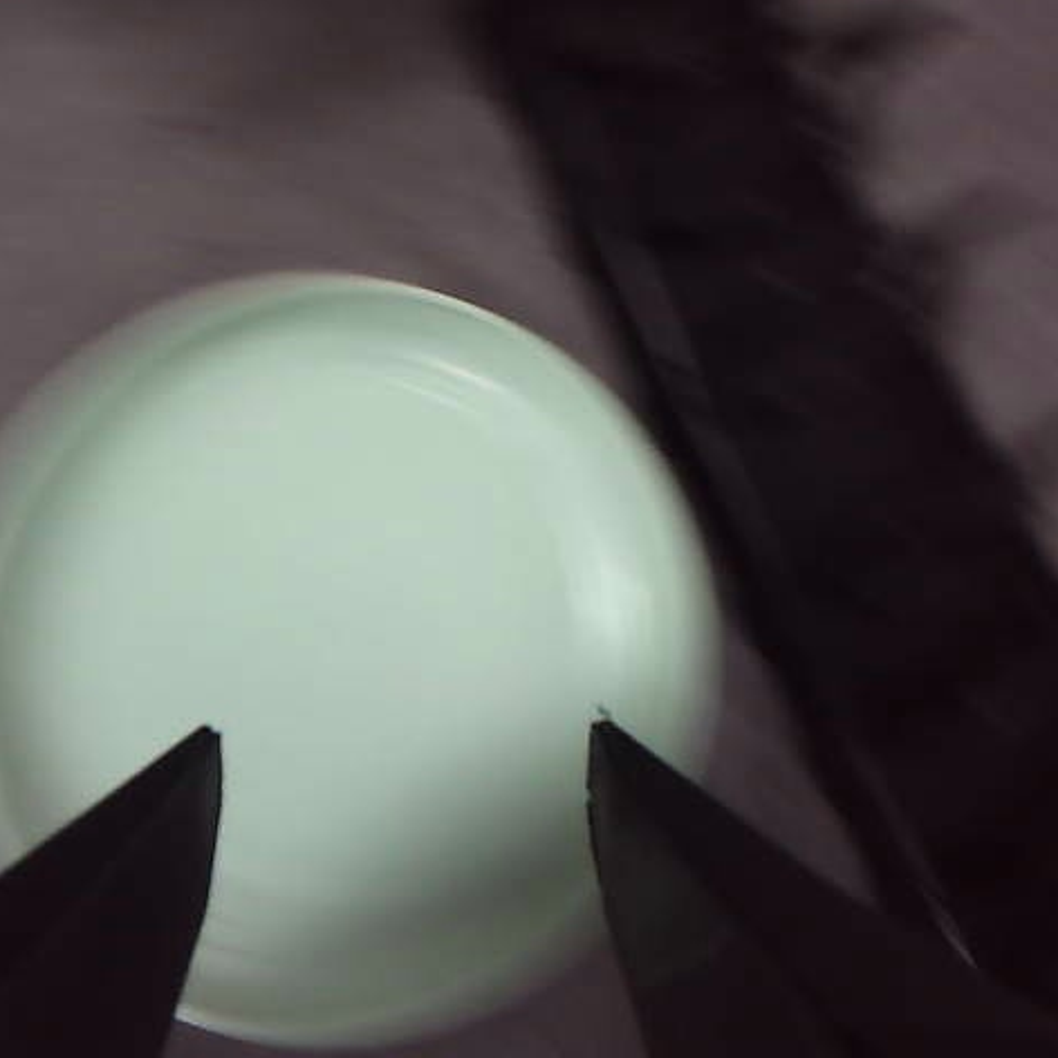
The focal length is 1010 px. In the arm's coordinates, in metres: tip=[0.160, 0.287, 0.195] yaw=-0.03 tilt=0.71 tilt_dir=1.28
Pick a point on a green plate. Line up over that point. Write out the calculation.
Green plate: at (328, 518)
Spot straight below the gripper: (268, 802)
Gap right in the picture ≈ 0.013 m
Gap up in the picture ≈ 0.082 m
Picture right, in the arm's axes = (cos(yaw), sin(yaw)) = (cos(-0.03), sin(-0.03)) = (1.000, -0.030)
Picture up, in the arm's axes = (-sin(yaw), cos(yaw)) = (0.030, 1.000)
Move = gap right · picture right + gap up · picture up = 0.013 · (1.000, -0.030) + 0.082 · (0.030, 1.000) = (0.015, 0.082) m
Target = tip + move = (0.160, 0.287) + (0.015, 0.082) = (0.175, 0.369) m
Distance to move = √(0.015² + 0.082²) = 0.083 m
Lined up before the move (within 0.02 m)? 0.083 ≥ 0.02, so no
